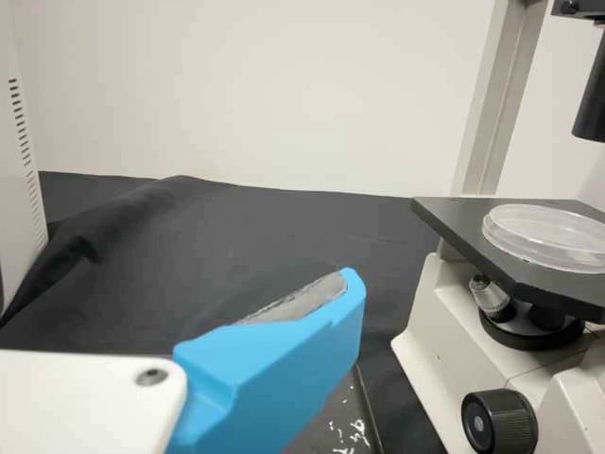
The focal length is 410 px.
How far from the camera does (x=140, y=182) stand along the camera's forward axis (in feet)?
3.43

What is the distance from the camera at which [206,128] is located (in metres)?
1.00

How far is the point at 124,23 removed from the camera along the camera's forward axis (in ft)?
3.03

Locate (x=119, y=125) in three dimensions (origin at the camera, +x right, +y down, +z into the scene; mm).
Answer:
(-448, -246, 1014)

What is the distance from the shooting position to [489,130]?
0.42 meters

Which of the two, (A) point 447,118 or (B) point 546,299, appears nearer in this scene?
(B) point 546,299

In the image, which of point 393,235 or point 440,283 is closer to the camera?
point 440,283

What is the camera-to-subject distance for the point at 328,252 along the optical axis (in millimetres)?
713

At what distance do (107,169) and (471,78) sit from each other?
35.57 inches

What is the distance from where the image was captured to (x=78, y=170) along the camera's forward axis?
1.07 meters

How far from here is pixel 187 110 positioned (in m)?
0.99

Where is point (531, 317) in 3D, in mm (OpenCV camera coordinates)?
(177, 71, 322)

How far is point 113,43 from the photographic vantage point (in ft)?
3.08

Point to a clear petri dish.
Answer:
[548,235]

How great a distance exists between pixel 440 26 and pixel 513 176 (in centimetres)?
37.7

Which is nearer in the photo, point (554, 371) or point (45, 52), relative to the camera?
point (554, 371)

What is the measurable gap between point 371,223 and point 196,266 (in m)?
0.38

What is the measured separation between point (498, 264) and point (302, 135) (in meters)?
0.77
